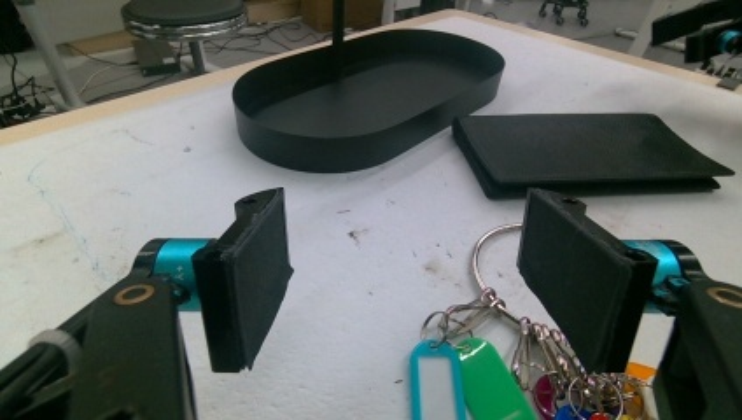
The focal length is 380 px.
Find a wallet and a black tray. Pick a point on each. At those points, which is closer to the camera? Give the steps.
Wallet: at (573, 153), depth ≈ 28.7 cm
Black tray: at (342, 104), depth ≈ 36.5 cm
Depths: 28.7 < 36.5
Answer: wallet
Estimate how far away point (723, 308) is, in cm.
6.1
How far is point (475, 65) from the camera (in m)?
0.437
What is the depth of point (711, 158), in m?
0.326
